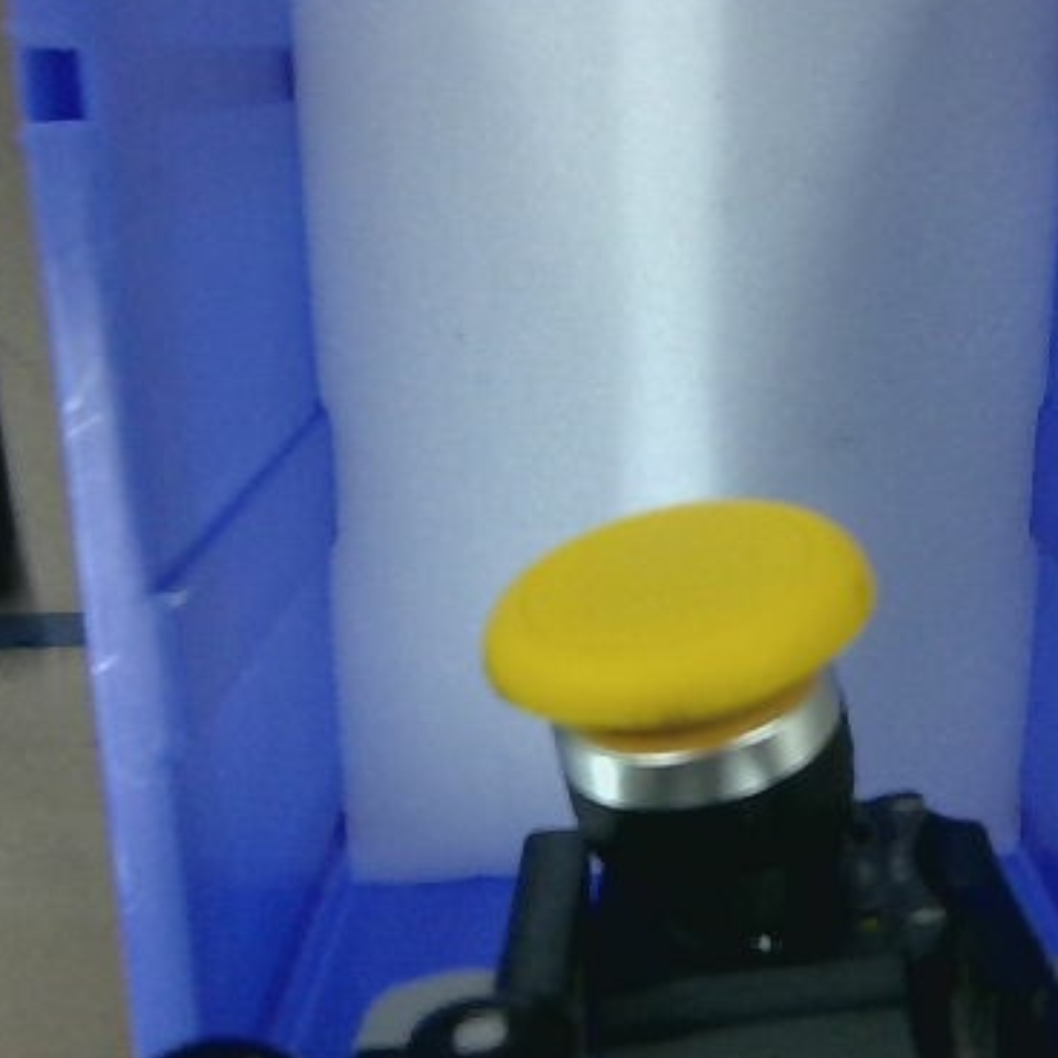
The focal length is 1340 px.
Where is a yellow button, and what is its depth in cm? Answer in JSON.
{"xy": [682, 613], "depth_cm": 14.5}
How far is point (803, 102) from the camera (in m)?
0.302
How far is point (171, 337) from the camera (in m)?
0.226
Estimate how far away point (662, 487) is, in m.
0.325
